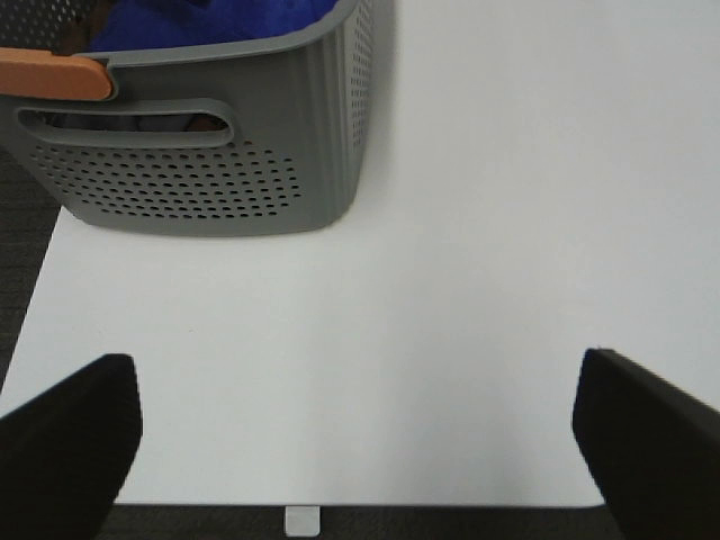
[request] The towel located at (215, 20), left or right of the fingertips, and how much?
[A] 4.3 in right
[B] 4.3 in left
[reply] B
[request] In the direction the gripper is pointing, how far off is the towel located at (215, 20)?
[A] 63.7 in
[B] 15.3 in
[C] 31.2 in
[reply] B
